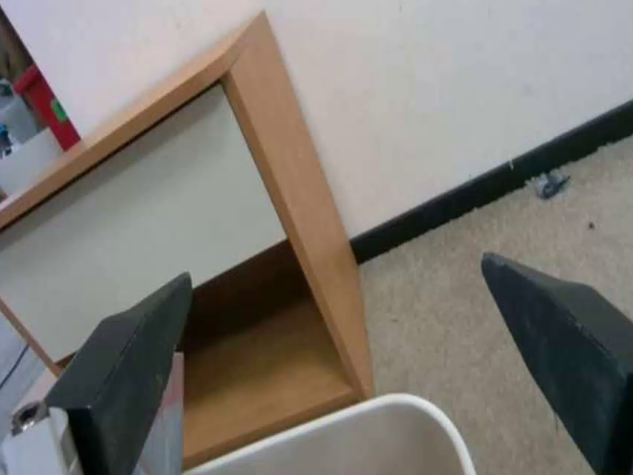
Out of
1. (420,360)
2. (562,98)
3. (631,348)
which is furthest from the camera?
(562,98)

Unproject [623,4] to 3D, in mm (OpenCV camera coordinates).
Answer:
(562, -320, 661)

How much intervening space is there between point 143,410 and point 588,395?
0.352ft

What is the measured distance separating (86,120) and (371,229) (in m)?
0.622

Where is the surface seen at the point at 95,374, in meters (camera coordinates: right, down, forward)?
(-0.051, 0.024, 0.081)

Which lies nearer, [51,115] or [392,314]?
[392,314]

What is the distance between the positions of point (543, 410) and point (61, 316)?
646 millimetres

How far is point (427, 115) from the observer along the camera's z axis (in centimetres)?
73.6

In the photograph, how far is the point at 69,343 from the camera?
1.633 feet

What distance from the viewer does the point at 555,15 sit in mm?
664

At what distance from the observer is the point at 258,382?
2.023 ft

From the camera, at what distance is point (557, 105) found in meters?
0.736

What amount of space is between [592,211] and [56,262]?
2.772 feet

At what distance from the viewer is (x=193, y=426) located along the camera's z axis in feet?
2.014

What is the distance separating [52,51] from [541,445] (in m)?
0.922

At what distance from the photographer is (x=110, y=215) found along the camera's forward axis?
42.0 centimetres

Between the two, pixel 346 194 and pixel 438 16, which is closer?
pixel 438 16

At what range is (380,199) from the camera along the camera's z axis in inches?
32.02

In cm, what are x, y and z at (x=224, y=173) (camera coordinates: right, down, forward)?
(-10.4, -5.5, 40.9)

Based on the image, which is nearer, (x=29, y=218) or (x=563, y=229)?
(x=29, y=218)

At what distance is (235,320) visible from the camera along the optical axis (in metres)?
0.755

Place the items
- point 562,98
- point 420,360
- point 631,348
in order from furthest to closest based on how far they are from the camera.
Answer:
point 562,98 → point 420,360 → point 631,348
